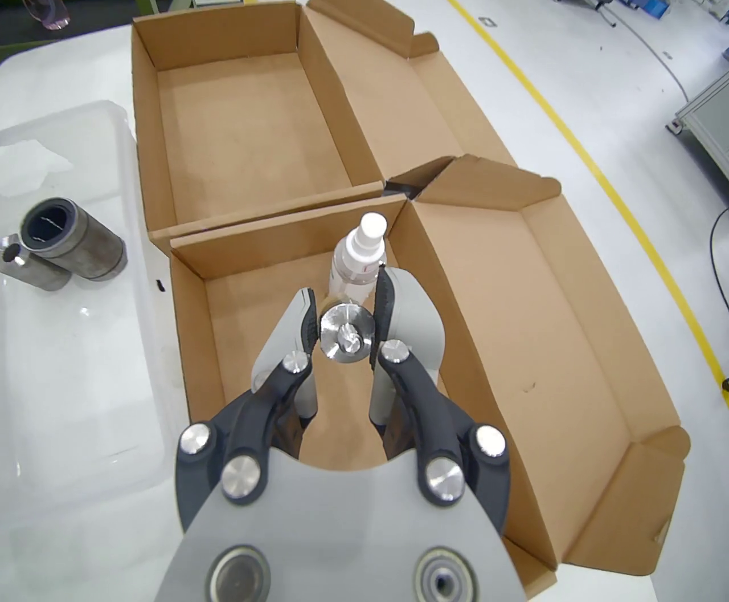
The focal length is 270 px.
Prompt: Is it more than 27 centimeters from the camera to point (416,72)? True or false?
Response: True.

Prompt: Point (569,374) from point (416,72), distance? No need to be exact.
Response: About 51 centimeters.

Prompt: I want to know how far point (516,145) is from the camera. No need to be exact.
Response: About 131 centimeters.

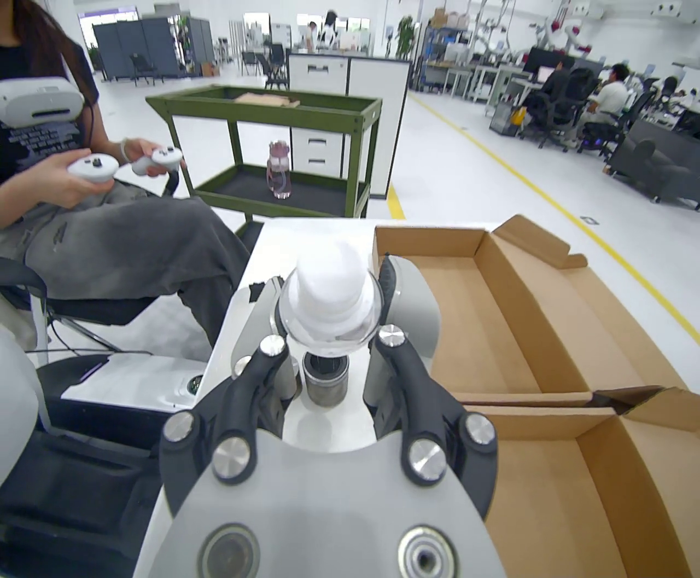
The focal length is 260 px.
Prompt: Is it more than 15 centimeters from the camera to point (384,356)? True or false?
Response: False.

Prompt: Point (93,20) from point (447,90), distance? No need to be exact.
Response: About 746 centimeters.

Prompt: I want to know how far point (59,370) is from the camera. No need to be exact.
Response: About 57 centimeters.

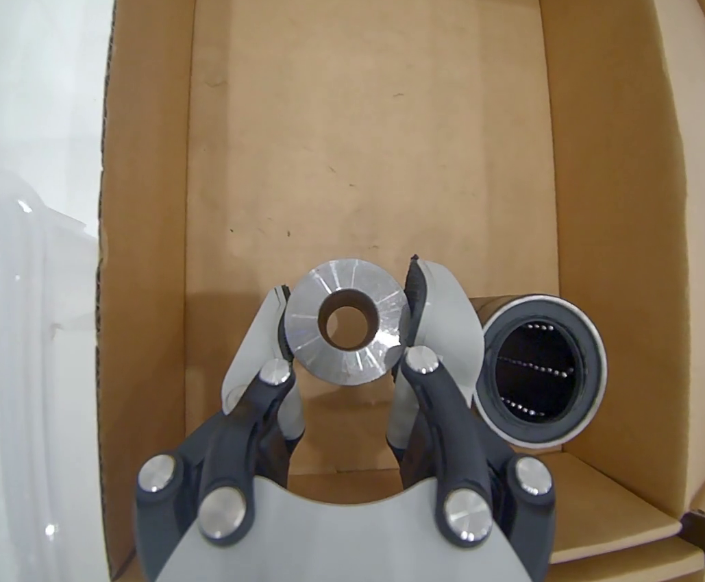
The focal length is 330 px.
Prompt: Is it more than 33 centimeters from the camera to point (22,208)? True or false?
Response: False.

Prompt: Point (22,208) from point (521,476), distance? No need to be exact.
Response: About 24 centimeters.

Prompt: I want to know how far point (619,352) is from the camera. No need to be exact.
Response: About 15 centimeters.

